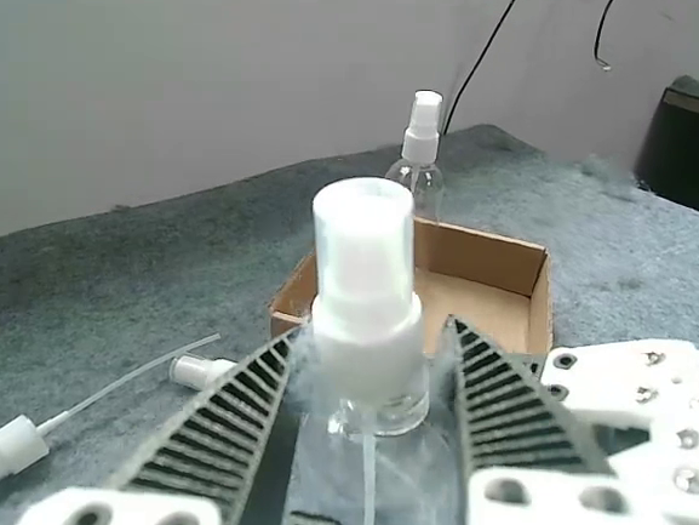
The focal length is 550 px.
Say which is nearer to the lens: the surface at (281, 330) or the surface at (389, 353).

In the depth comparison of the surface at (281, 330) and the surface at (389, 353), the closer one is the surface at (389, 353).

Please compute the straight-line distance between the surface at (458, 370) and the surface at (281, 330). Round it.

The distance of the surface at (458, 370) from the surface at (281, 330) is about 22 centimeters.

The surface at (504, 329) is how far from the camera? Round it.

Looking through the camera, the surface at (504, 329) is about 39 centimeters away.

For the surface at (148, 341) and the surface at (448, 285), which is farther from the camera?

In terms of distance to the camera, between the surface at (148, 341) and the surface at (448, 285) the larger belongs to the surface at (448, 285).

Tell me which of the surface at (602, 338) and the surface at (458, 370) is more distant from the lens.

In this photo, of the surface at (602, 338) and the surface at (458, 370), the more distant one is the surface at (602, 338).

